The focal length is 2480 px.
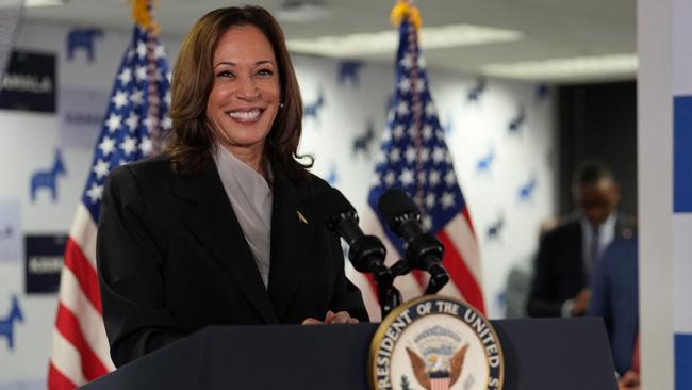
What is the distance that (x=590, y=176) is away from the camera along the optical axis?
1227cm

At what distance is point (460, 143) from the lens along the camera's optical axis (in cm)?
2109

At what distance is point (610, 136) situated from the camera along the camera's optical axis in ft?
77.2

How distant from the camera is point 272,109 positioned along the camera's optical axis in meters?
3.83

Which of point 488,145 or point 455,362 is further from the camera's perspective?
point 488,145

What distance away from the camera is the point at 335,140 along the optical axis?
1896 cm

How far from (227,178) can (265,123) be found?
0.10m

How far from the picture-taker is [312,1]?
14.3 meters

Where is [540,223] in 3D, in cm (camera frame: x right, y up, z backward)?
(179, -26, -2291)

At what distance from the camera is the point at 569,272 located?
1215 cm

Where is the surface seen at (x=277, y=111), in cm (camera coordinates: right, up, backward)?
(-11, 13, -397)

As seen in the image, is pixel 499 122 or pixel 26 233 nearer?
pixel 26 233

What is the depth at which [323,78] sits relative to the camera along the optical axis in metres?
18.8

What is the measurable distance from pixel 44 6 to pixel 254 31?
34.5 feet

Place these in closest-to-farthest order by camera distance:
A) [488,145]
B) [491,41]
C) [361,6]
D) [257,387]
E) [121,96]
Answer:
[257,387]
[121,96]
[361,6]
[491,41]
[488,145]

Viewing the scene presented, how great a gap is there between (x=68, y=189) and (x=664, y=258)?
11170mm

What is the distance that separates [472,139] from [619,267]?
13175 mm

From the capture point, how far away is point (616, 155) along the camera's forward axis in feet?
76.8

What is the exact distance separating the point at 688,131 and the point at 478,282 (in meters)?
4.02

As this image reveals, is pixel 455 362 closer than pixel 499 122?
Yes

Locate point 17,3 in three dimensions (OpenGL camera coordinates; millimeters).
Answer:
(-451, 262, -3406)

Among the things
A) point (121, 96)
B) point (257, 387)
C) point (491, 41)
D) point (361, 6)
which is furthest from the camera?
point (491, 41)

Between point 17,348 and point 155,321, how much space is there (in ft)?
38.1
